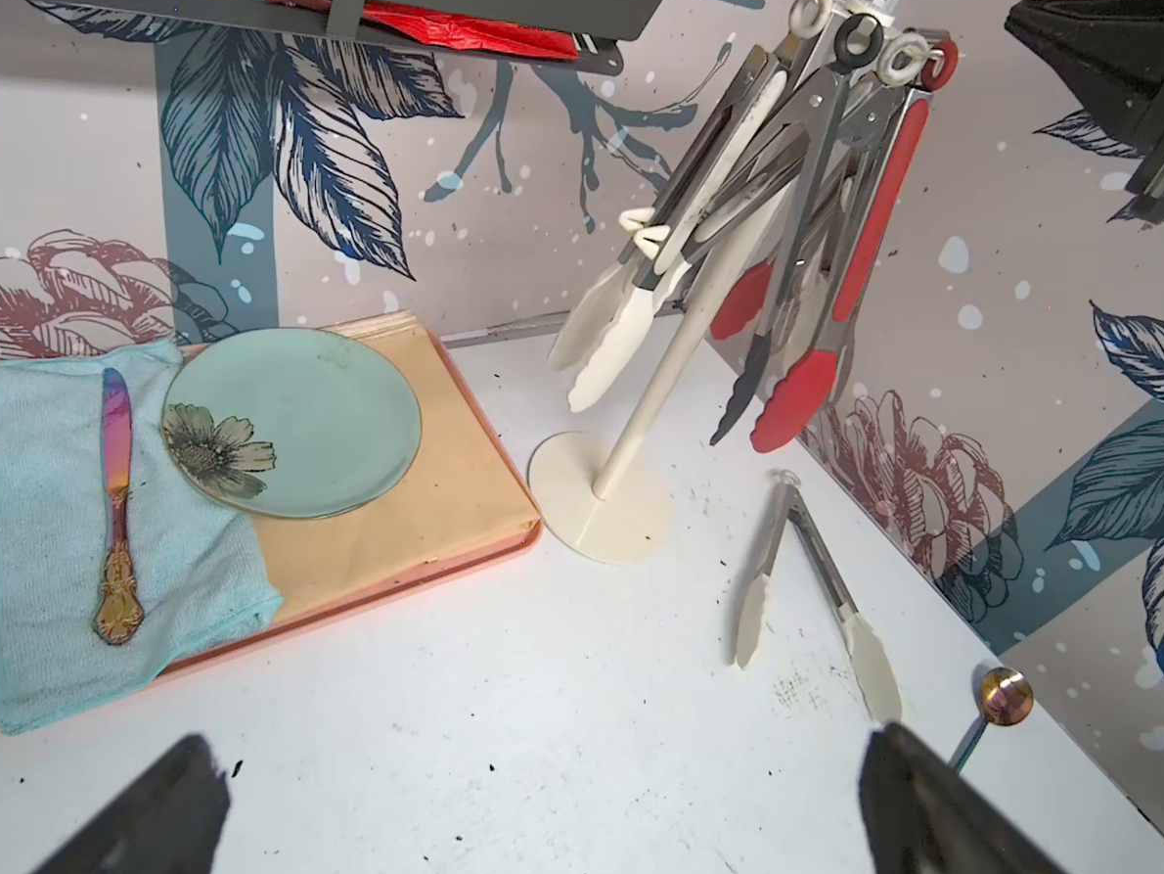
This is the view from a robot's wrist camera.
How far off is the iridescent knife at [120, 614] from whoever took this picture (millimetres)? The distance between the lens and the iridescent knife at [120, 614] is 405 millimeters.
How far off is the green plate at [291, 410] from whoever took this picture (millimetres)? The distance between the lens and the green plate at [291, 410] is 555 millimeters.
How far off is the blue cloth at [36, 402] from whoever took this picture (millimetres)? The distance between the lens and the blue cloth at [36, 402] is 476 millimeters.
